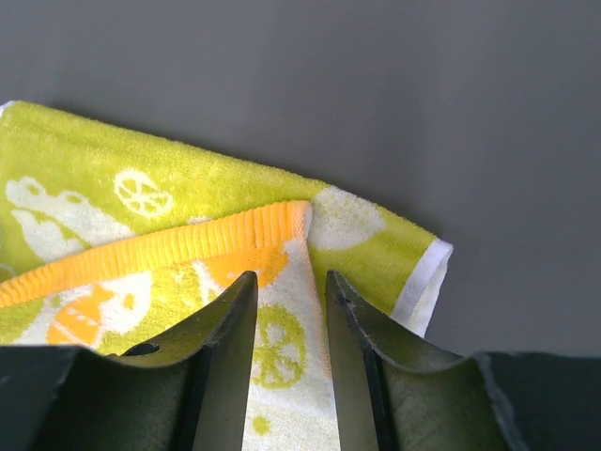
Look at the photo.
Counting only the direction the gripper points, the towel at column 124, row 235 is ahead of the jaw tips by 4.3 cm.
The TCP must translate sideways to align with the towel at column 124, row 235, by 9.0 cm left.
